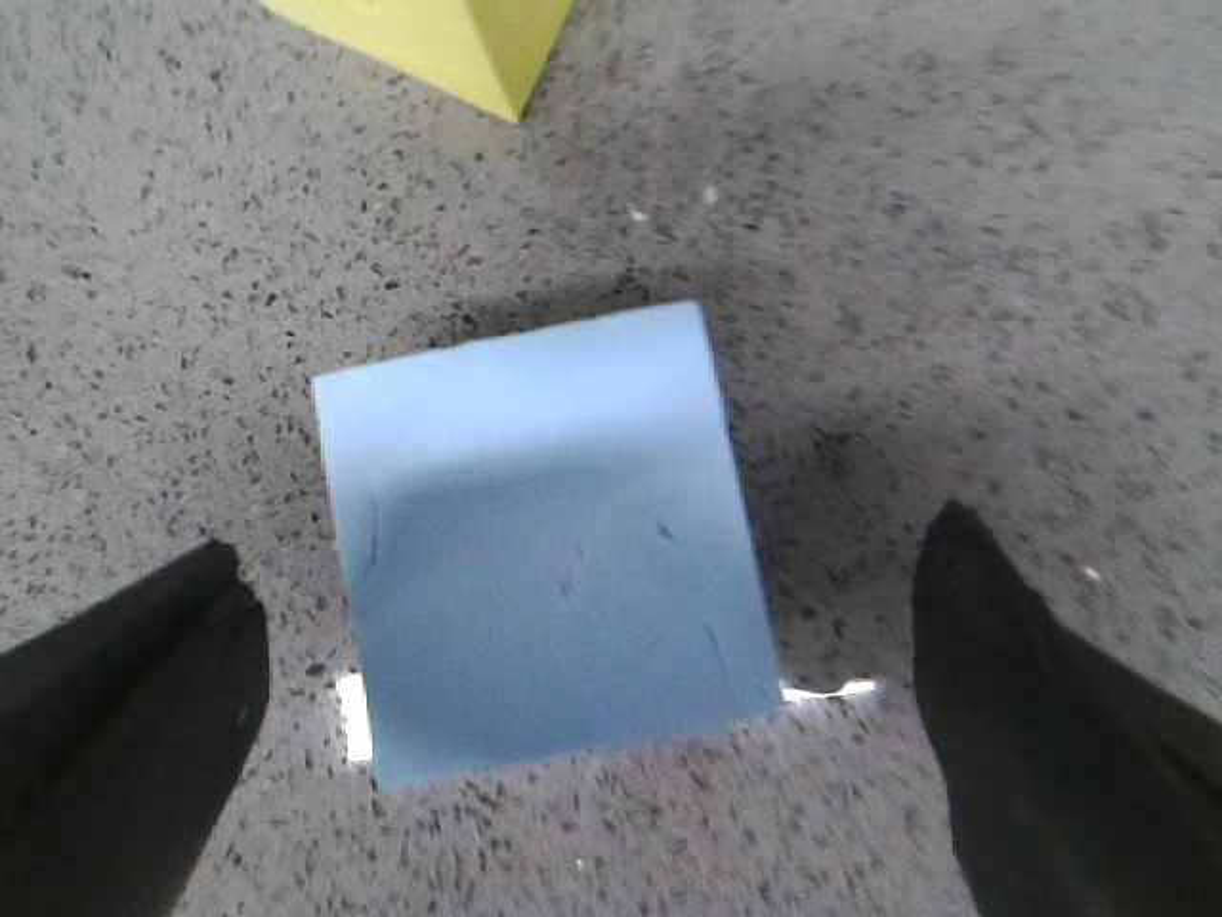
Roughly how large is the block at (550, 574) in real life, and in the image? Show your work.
Physical size ≈ 5.9 cm
Edge pixels: (508, 336), (582, 750)
Apparent size = √((582 − 508)² + (750 − 336)²) = 421 px
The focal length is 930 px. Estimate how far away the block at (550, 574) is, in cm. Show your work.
Depth = focal length × physical size ÷ apparent size = 930 × 5.9 ÷ 421 = 13.0 cm
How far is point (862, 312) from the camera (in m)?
0.191
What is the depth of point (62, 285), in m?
0.199
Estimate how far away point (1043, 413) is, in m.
0.188
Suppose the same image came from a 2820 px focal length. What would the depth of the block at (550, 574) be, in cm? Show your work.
Depth = focal length × physical size ÷ apparent size = 2820 × 5.9 ÷ 421 = 39.5 cm
